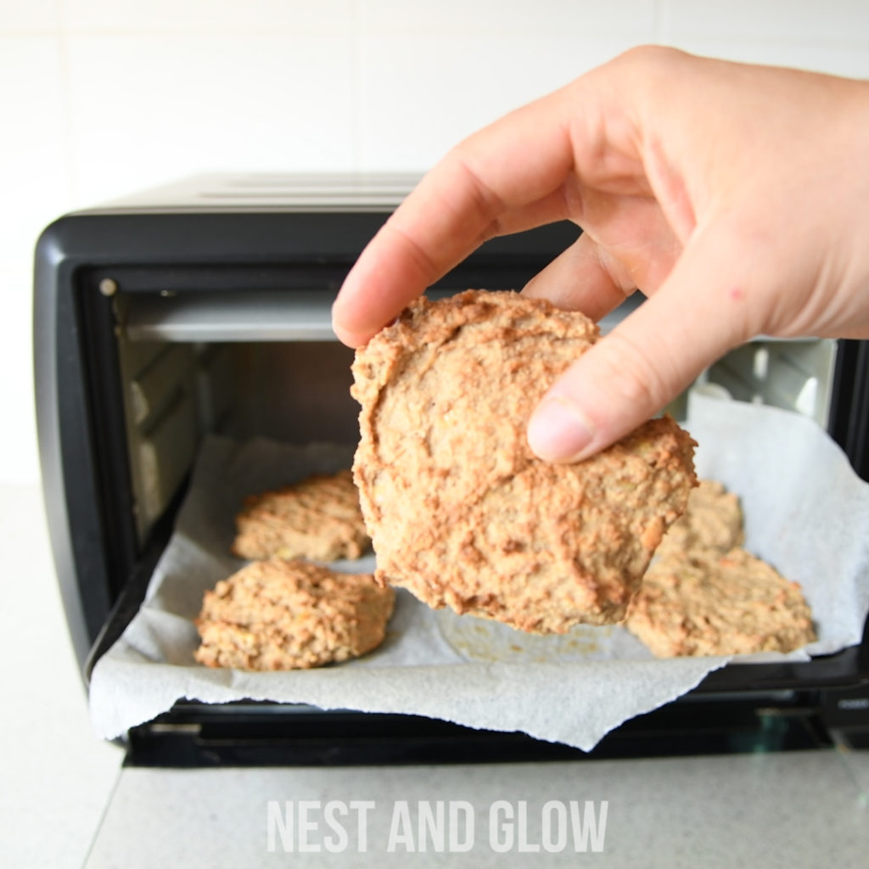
<question>What distance is the golden brown cookie at (x=490, y=470) from the camera at (meters)? Just the number.</question>
<answer>0.32</answer>
<question>Length of the straight line joining point (x=733, y=120) and the golden brown cookie at (x=490, y=470) (meters)? Just the number.</question>
<answer>0.10</answer>
<question>ok so point (x=134, y=562) and point (x=391, y=482), which one is further away from the camera in this shot</question>
<answer>point (x=134, y=562)</answer>
<question>camera distance: point (x=733, y=120) less than point (x=777, y=639)? (Y/N)</question>
<answer>Y</answer>
<question>Point (x=777, y=639) to point (x=391, y=482), how far (meters)? Just the number.</question>
<answer>0.20</answer>
